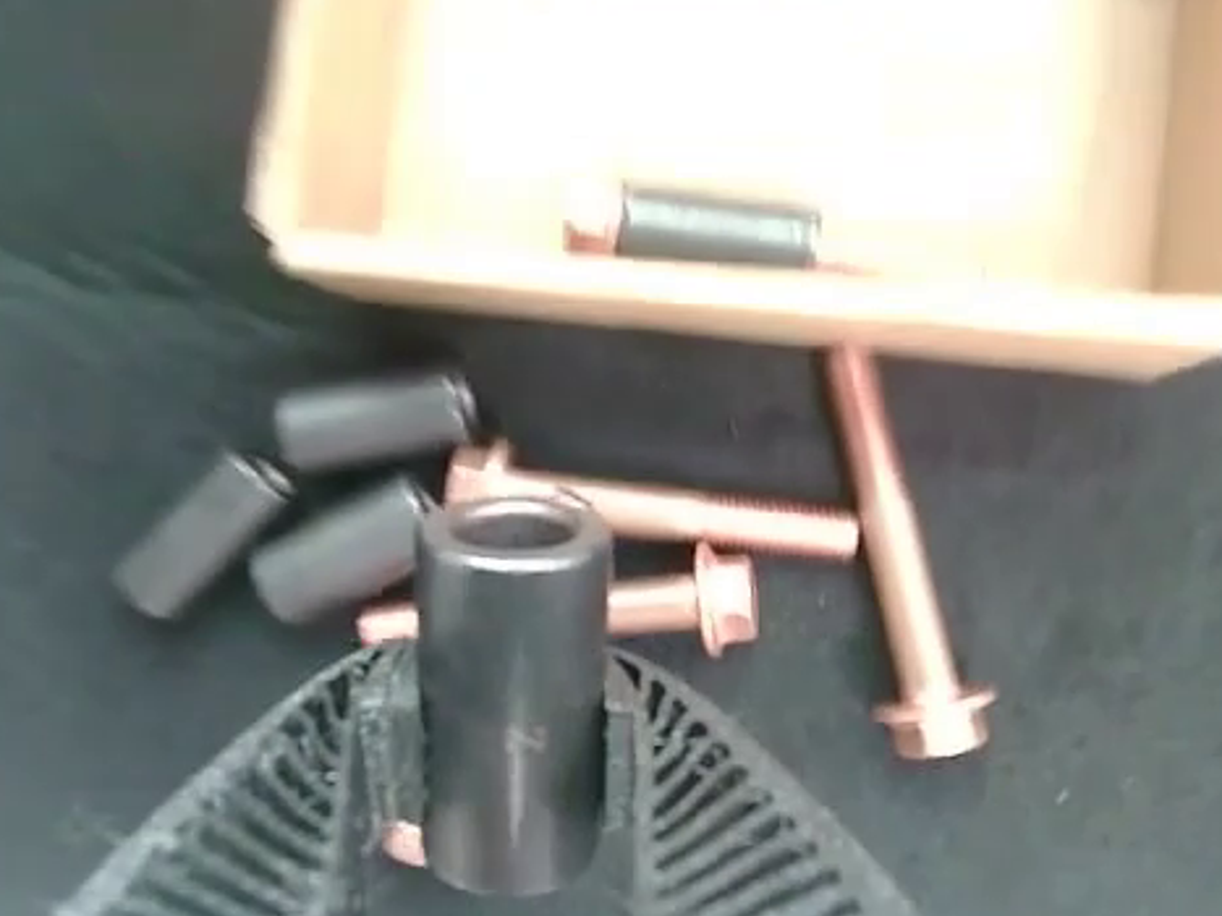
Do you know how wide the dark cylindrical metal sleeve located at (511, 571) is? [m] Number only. 0.018
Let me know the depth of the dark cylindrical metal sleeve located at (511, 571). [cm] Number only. 11.1
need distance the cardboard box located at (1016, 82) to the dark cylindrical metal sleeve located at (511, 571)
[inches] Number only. 6.7
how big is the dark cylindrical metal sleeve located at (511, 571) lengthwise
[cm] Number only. 4.1
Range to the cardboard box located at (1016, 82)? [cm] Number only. 22.5
